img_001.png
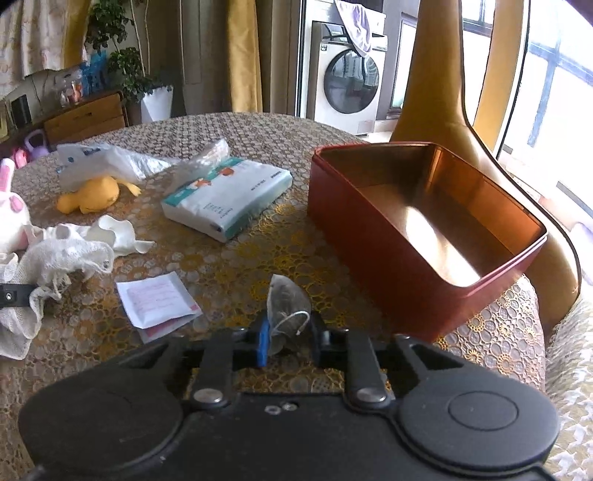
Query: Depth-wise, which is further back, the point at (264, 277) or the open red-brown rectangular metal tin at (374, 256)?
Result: the point at (264, 277)
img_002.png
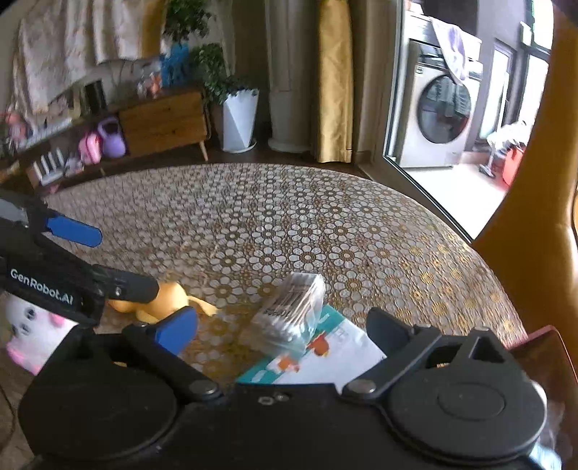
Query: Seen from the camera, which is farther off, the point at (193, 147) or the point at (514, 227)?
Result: the point at (193, 147)
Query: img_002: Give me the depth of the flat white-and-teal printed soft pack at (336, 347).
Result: 8.6in
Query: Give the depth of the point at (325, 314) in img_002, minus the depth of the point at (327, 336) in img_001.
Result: 5.7in
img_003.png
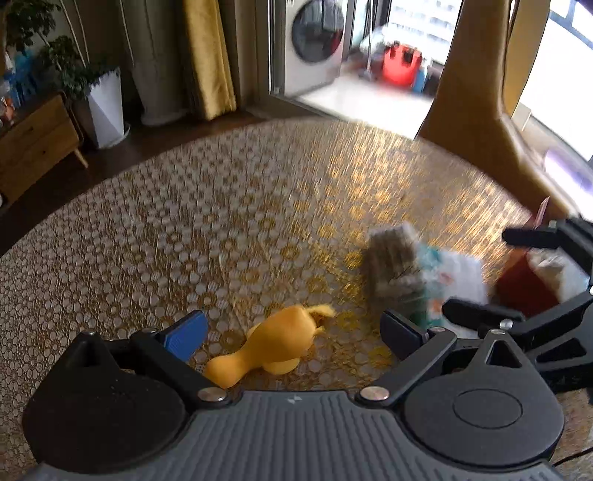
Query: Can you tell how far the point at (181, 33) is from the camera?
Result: 35.5in
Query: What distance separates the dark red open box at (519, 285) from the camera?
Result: 9.0in
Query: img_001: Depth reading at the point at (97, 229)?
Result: 8.2in
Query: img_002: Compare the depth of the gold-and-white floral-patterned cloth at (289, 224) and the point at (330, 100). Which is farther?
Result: the point at (330, 100)
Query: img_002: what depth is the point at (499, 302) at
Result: 10.2in
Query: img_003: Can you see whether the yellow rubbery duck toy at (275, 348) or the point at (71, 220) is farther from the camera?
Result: the point at (71, 220)
